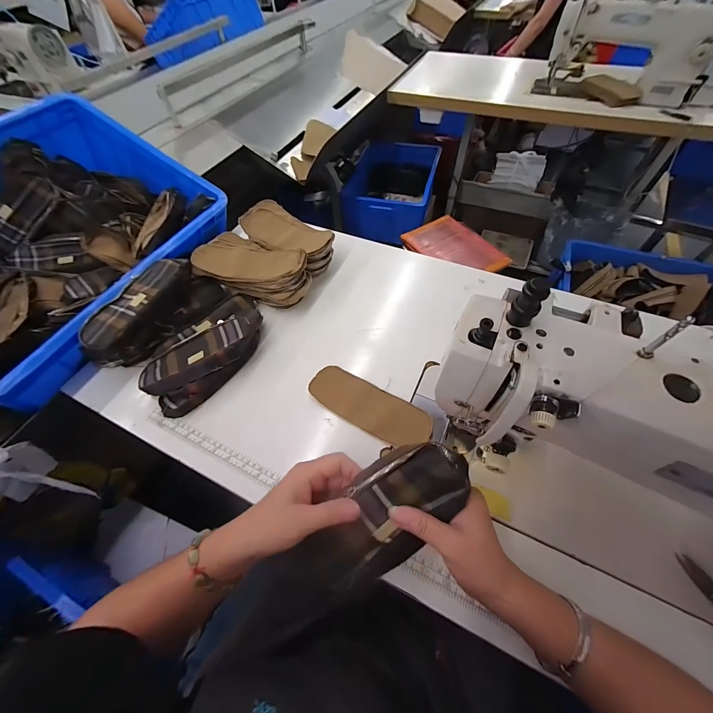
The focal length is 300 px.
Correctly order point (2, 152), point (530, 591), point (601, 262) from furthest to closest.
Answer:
point (601, 262)
point (2, 152)
point (530, 591)

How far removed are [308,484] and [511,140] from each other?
7.777ft

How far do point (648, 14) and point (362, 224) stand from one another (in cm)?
100.2

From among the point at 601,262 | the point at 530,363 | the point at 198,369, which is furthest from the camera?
the point at 601,262

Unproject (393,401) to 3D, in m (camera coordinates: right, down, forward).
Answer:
(0.054, 0.066, 0.446)

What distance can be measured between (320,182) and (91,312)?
3.402 ft

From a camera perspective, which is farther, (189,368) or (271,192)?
(271,192)

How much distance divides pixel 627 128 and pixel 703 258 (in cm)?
94.3

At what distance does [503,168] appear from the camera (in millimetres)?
1577

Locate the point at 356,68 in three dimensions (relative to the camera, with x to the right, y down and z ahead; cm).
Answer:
(0.1, -121.7, 127.5)

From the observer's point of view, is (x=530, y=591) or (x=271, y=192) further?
(x=271, y=192)

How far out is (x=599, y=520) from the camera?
37.0 centimetres

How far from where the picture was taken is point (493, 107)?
1175mm

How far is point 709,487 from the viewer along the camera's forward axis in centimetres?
20.5

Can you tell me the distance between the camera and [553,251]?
1350 millimetres

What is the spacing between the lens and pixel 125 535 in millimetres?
658

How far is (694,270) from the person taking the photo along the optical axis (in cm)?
103.3

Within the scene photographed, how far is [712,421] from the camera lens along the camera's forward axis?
194 millimetres

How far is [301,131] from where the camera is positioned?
102.6cm

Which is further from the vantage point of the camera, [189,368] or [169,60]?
[169,60]

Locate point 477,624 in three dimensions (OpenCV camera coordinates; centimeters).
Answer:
(12.2, 27.0, 30.5)

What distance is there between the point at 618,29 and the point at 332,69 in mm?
958

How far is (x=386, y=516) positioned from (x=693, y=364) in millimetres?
267
